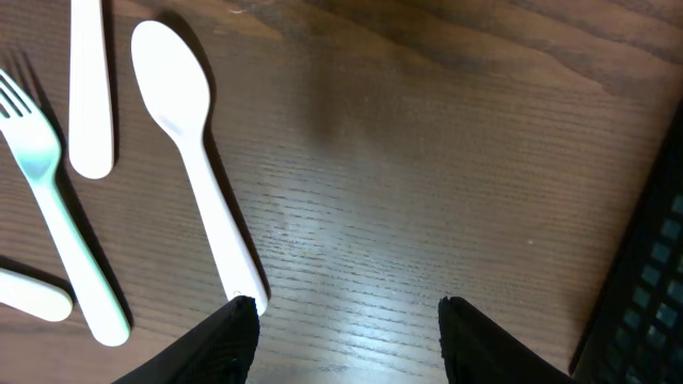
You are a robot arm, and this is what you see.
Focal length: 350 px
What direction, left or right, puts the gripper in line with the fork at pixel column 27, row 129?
left
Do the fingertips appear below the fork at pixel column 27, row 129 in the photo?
yes
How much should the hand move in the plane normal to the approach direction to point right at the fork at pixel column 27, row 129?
162 millimetres left, then 24 millimetres up
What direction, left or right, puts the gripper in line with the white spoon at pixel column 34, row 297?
left
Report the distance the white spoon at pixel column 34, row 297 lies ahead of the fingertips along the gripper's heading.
81 millimetres
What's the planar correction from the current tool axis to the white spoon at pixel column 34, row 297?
179 millimetres left, then 70 millimetres down
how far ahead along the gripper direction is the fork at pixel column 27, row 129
101 millimetres
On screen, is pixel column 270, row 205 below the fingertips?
no
